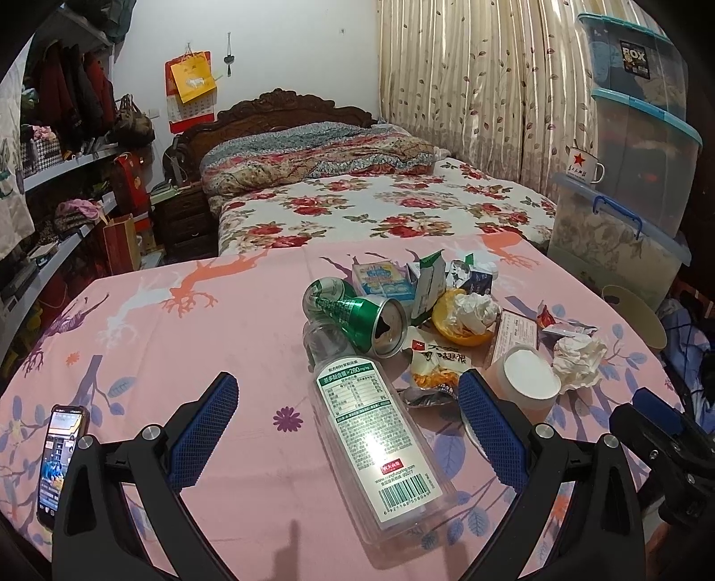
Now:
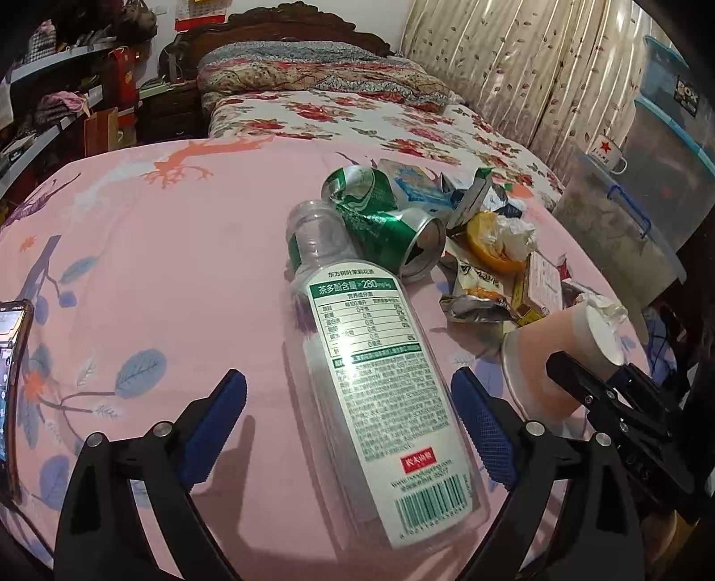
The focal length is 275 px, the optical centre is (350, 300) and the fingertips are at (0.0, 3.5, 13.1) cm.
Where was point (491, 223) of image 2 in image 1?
[452, 303]
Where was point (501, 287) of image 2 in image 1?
[468, 361]
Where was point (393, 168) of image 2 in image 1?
[361, 273]
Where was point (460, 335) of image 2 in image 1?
[422, 416]
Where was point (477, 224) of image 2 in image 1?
[444, 305]
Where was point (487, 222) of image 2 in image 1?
[451, 301]
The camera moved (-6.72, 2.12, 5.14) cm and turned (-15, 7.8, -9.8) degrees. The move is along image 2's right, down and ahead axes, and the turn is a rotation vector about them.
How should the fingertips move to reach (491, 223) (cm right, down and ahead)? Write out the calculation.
Match in image 1: (452, 303)
Lens distortion: too large to triangulate
Depth ≈ 24.8 cm
Right of the camera ≈ 14.4 cm
Down from the camera ≈ -7.9 cm
Offset = (right, down, depth) - fingertips = (14.4, -7.9, 24.8) - (0.0, 3.5, 13.1) = (14.4, -11.4, 11.7) cm
Between the fingers? no
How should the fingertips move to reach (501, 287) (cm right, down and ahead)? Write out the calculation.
Match in image 1: (468, 361)
Lens distortion: too large to triangulate
Depth ≈ 24.2 cm
Right of the camera ≈ 14.9 cm
Down from the camera ≈ -1.3 cm
Offset = (right, down, depth) - fingertips = (14.9, -1.3, 24.2) - (0.0, 3.5, 13.1) = (14.9, -4.8, 11.1) cm
Between the fingers? no
